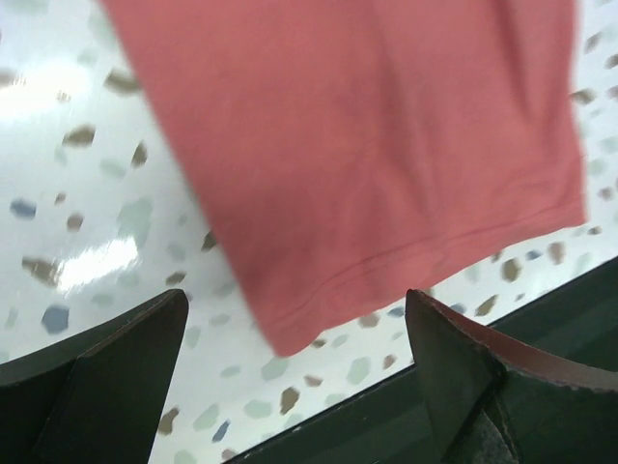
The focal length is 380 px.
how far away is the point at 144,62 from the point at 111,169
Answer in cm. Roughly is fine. 5 centimetres
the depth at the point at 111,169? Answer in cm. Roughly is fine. 17 centimetres
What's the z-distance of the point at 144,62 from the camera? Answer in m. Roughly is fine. 0.16 metres
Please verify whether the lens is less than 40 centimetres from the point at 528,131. yes
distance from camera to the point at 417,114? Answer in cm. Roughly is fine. 20 centimetres
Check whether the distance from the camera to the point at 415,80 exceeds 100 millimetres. yes
